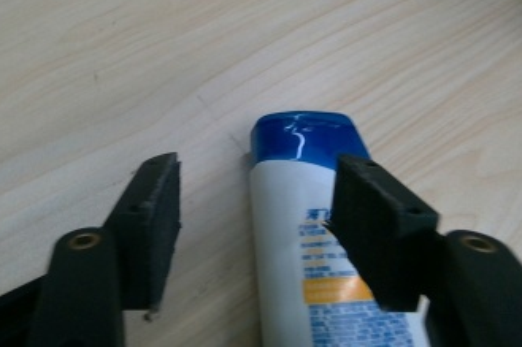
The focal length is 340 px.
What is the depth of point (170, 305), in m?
0.138
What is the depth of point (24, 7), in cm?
17.9
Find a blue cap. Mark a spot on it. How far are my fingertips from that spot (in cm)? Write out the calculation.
Where the fingertips would meet: pixel (258, 176), depth ≈ 11.2 cm
Blue cap: pixel (305, 137), depth ≈ 13.4 cm
Ahead = object depth − fingertip depth = 13.4 − 11.2 = 2.2 cm
Right of the fingertips ≈ 2.0 cm
Down from the fingertips ≈ -1.4 cm
Straight-line distance = √(ahead² + right² + down²) = √(2.2² + 2.0² + (-1.4)²) = 3.3 cm
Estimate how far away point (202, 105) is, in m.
0.171
